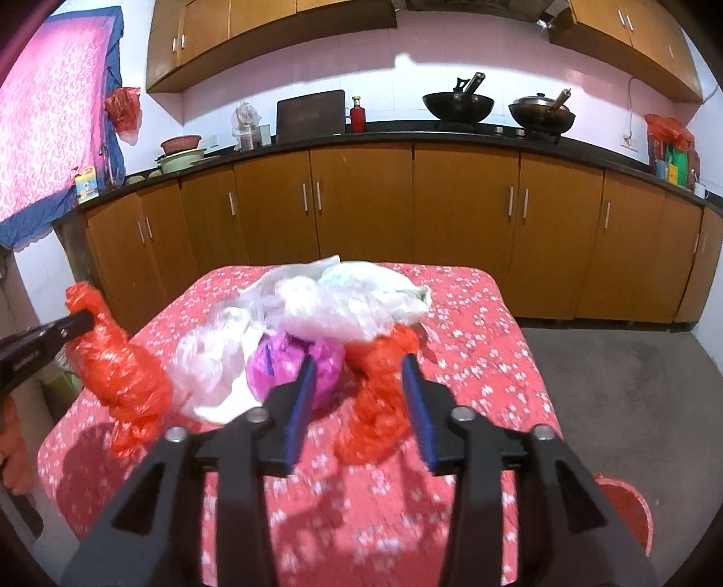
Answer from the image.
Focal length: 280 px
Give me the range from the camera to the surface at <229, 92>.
133.7 cm

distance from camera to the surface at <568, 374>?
78.6 cm

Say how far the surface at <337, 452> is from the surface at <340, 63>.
169.8 cm

